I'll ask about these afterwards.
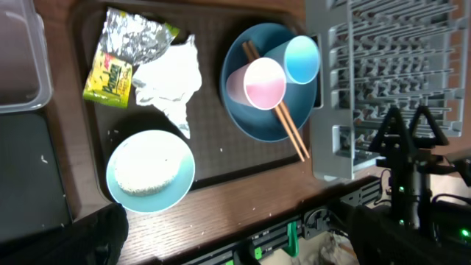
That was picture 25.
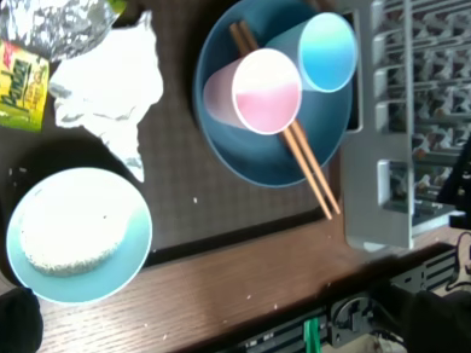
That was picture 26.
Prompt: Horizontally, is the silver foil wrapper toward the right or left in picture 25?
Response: left

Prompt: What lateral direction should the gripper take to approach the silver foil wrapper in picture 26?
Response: left

